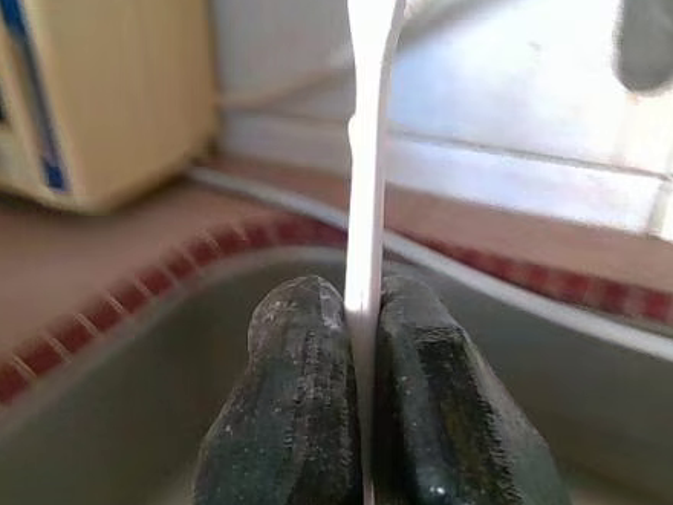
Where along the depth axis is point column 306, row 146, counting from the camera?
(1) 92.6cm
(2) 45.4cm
2
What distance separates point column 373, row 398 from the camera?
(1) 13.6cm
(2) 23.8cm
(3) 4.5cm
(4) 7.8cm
4
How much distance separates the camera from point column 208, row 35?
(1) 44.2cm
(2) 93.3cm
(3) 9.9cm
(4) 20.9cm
1
